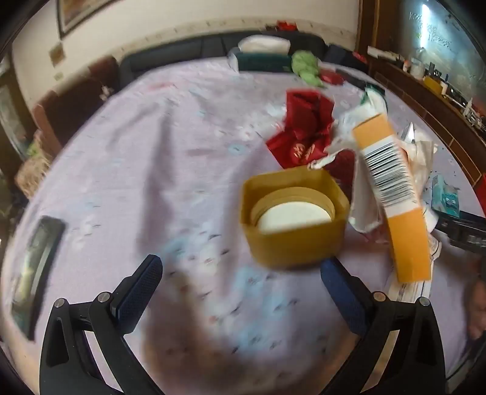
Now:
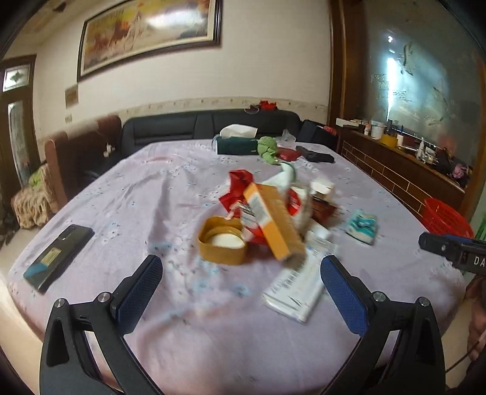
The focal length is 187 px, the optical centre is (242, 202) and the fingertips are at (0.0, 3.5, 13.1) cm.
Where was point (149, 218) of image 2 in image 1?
[139, 186]
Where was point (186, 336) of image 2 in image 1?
out of view
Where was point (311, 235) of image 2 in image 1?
[426, 217]
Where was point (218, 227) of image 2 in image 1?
[272, 193]
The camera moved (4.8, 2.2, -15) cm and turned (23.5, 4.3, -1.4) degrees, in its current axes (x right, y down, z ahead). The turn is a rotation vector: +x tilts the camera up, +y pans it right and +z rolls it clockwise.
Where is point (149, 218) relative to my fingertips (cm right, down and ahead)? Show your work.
Same point in image 1: (139, 186)
Lens distortion: large, but it has little effect on this depth
Corrected for the turn = (139, 186) rotated by (-23.5, -4.3, 1.4) degrees = (113, 263)
Disparity in y = 263 − 218 = 45 px
Pixels from centre = 263 − 202 = 61 px
Depth = (focal length × move down − pixels from centre × move ahead) ÷ disparity = (187 × 2.2 − 61 × (-15)) ÷ 45 = (411.4 − (-915)) ÷ 45 = 1326.4 ÷ 45 = 29.5 cm
Right of the camera ≈ -16.0 cm
Down from the camera ≈ 2.7 cm
Offset = (right, down, depth) − fingertips = (-16.0, 2.7, 29.5) − (0.0, 3.5, 13.1) = (-16.0, -0.8, 16.4) cm
Between the fingers? no
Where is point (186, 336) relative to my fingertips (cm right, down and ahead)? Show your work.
Same point in image 1: out of view, so can't triangulate
Depth ≈ 14.4 cm
Right of the camera ≈ -5.5 cm
Down from the camera ≈ 13.2 cm
Offset = (right, down, depth) − fingertips = (-5.5, 13.2, 14.4) − (0.0, 3.5, 13.1) = (-5.5, 9.7, 1.3) cm
Between the fingers? no
